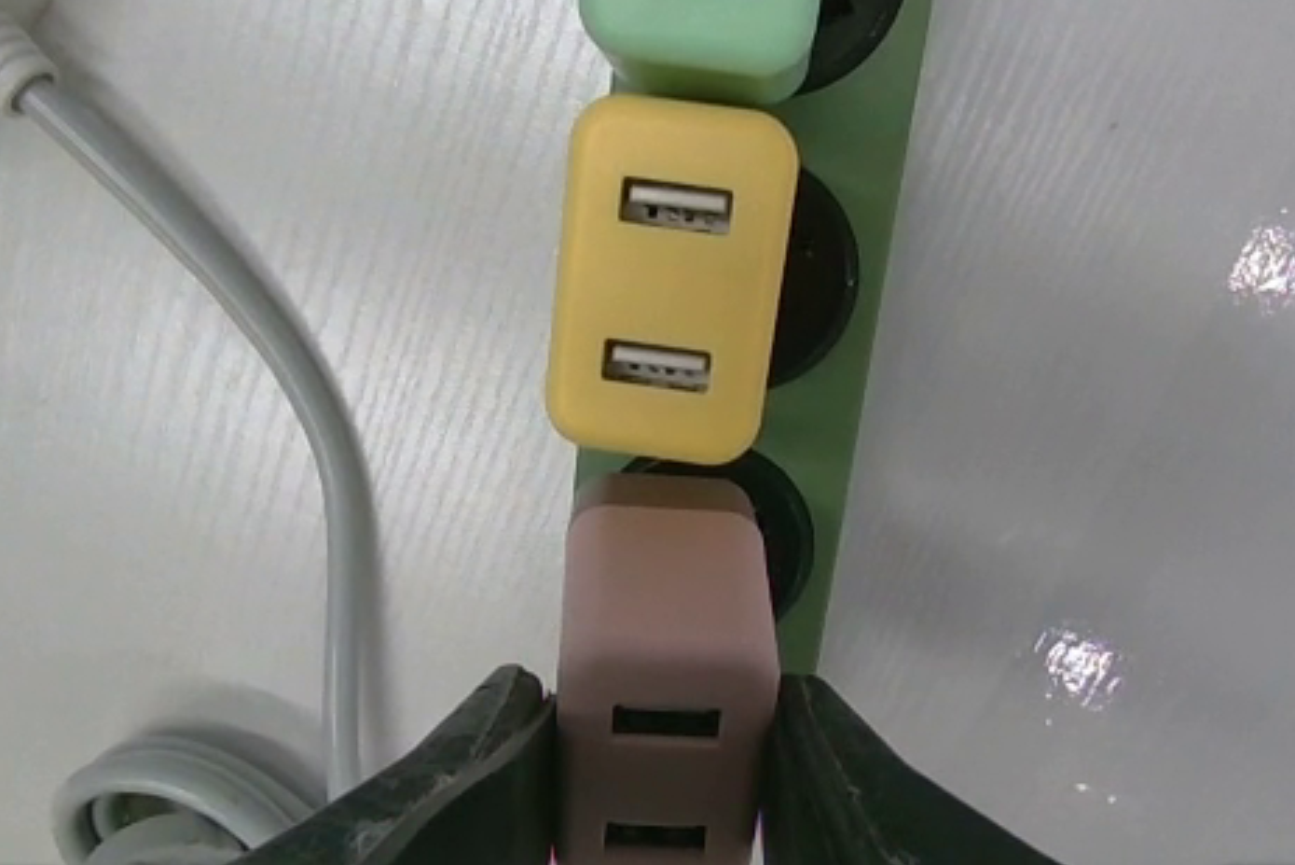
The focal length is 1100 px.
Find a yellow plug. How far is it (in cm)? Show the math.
Position in the image: (681, 191)
Opposite edges: (645, 456), (692, 103)
Span in the image = sqrt((692 - 645)**2 + (456 - 103)**2) = 356 px
True span ~ 4.0 cm
Depth = focal length * true span / span in the image = 1100 * 4.0 / 356 = 12.4 cm
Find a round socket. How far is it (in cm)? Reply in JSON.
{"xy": [781, 513], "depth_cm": 18.2}
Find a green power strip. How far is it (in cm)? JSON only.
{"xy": [848, 124], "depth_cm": 16.4}
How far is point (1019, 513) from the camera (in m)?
0.210
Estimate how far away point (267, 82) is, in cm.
19.3
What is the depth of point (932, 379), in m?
0.202
